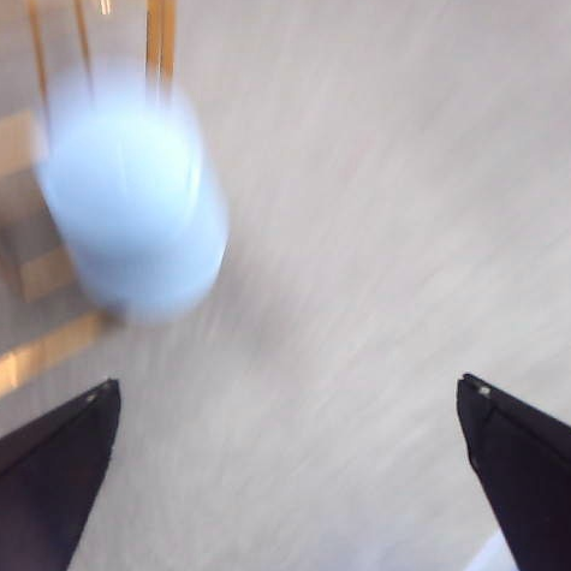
Up or down in image to aim the gripper at the inverted cup @ <135, 200>: up
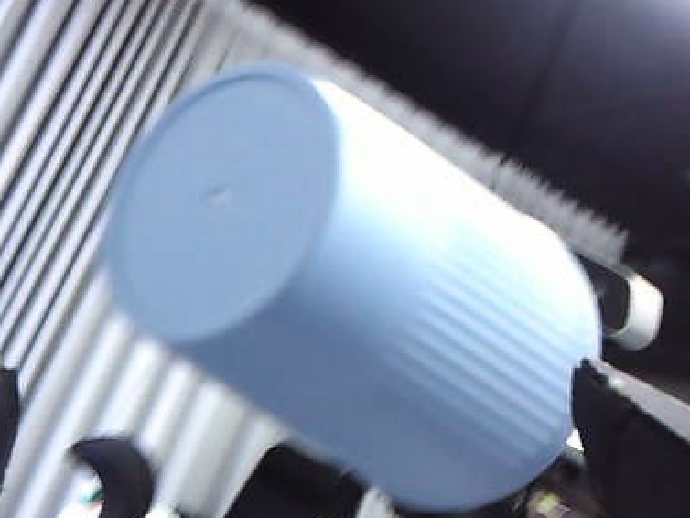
Up or down in image to aim the gripper at the pale blue ribbed cup: up
